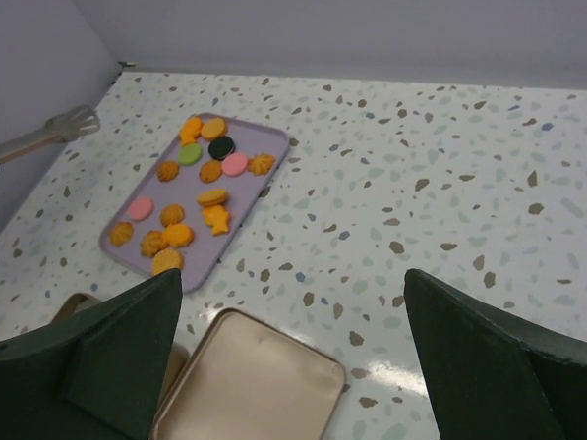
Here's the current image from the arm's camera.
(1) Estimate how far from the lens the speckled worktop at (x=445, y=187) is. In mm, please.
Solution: approximately 517 millimetres
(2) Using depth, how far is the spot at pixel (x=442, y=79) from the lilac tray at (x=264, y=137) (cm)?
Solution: approximately 30.3 centimetres
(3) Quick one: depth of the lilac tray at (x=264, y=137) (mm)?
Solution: approximately 651 millimetres
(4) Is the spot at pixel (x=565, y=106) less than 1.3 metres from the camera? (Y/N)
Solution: Y
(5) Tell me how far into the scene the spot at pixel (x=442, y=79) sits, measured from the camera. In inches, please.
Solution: approximately 24.4 inches
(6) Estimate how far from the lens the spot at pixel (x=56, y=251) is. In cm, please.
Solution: approximately 64.7 centimetres
